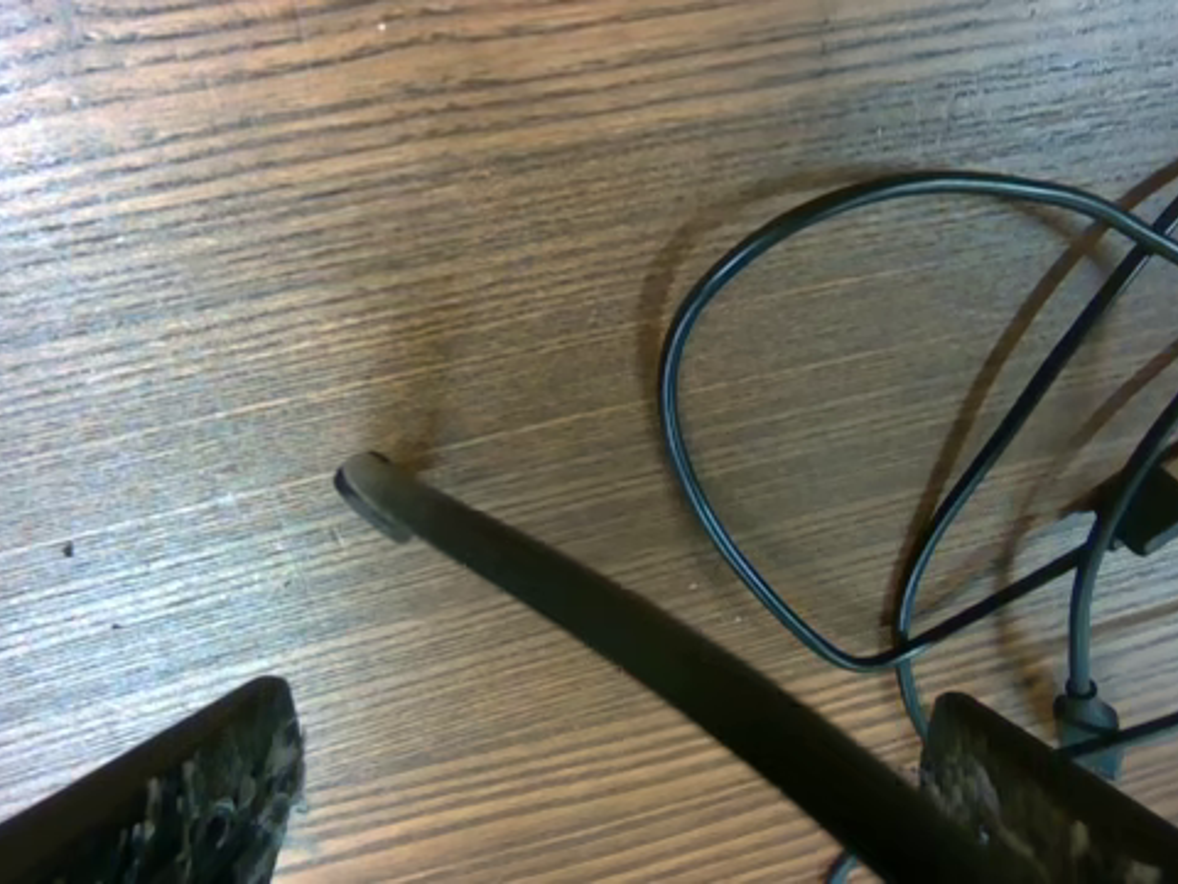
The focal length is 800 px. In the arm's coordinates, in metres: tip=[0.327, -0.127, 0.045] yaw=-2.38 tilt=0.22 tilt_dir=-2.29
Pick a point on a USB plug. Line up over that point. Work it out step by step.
USB plug: pixel (1174, 492)
Going straight down, the gripper lands at: (548, 493)
Error right in the picture: about 0.138 m
Error up in the picture: about -0.012 m
Picture right, in the arm's axes = (cos(yaw), sin(yaw)) = (cos(-2.38), sin(-2.38)) = (-0.724, -0.690)
Picture up, in the arm's axes = (-sin(yaw), cos(yaw)) = (0.690, -0.724)
Move = error right * picture right + error up * picture up = 0.138 * (-0.724, -0.690) + (-0.012) * (0.690, -0.724) = (-0.108, -0.087) m
New position = tip + move = (0.327, -0.127) + (-0.108, -0.087) = (0.219, -0.214) m
Length of the move = sqrt((-0.108)^2 + (-0.087)^2) = 0.139 m
Lined up already (within 0.02 m)? 0.139 >= 0.02, so no
